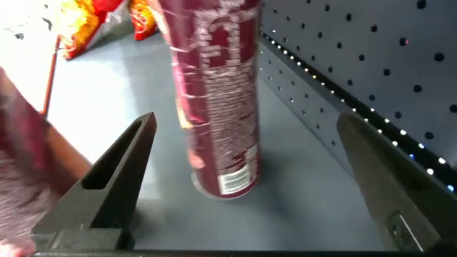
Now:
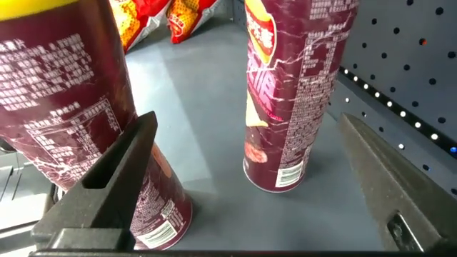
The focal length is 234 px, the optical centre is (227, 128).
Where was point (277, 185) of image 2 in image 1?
[224, 192]
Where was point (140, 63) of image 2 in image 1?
[99, 61]
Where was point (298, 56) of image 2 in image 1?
[192, 42]
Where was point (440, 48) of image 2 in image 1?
[392, 35]
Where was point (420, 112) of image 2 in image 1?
[376, 106]
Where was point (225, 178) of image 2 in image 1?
[173, 184]
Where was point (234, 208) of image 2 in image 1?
[179, 219]
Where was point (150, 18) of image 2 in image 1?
[109, 13]
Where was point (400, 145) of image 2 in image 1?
hidden
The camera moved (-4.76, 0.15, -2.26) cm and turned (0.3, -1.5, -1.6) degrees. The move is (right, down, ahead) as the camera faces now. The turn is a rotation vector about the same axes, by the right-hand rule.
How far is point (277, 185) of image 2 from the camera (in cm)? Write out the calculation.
Same point in image 1: (224, 192)
Lens distortion: small
Without the rotation = (224, 192) rotated by (-0.3, 1.5, 1.6) degrees = (228, 193)
Parallax in x = 228 − 277 = -49 px
Pixels from centre = 228 − 227 = 1 px
Depth = (focal length × move right − pixels from centre × move ahead) / parallax = (234 × (-4.76) − 1 × (-2.26)) / (-49) = (-1113.84 − (-2.26)) / (-49) = -1111.58 / (-49) = 22.7 cm
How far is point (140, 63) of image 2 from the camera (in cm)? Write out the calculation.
Same point in image 1: (99, 61)
Lens distortion: small
Without the rotation = (99, 61) rotated by (-0.3, 1.5, 1.6) degrees = (109, 60)
Parallax in x = 109 − 140 = -31 px
Pixels from centre = 109 − 227 = -118 px
Depth = (focal length × move right − pixels from centre × move ahead) / parallax = (234 × (-4.76) − (-118) × (-2.26)) / (-31) = (-1113.84 − 266.68) / (-31) = -1380.52 / (-31) = 44.5 cm
